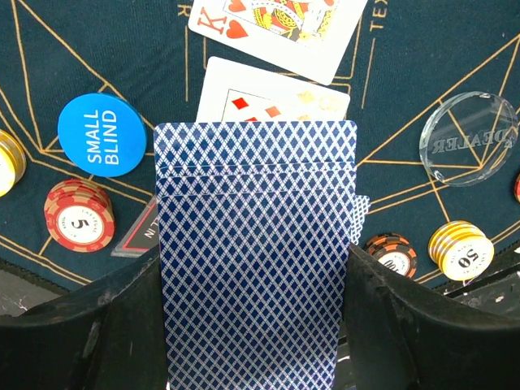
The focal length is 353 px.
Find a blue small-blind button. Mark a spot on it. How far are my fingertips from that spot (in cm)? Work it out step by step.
Where the fingertips would meet: at (260, 240), depth ~ 14.9 cm
Blue small-blind button: at (101, 135), depth ~ 20.4 cm
Forward = object depth - fingertip depth = 20.4 - 14.9 = 5.5 cm
Right of the fingertips ~ -9.3 cm
Down from the fingertips ~ -5.4 cm
Distance = sqrt(forward**2 + right**2 + down**2) = sqrt(5.5**2 + (-9.3)**2 + (-5.4)**2) = 12.1 cm
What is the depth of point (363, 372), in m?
0.104
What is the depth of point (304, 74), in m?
0.207
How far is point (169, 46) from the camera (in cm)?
19.4
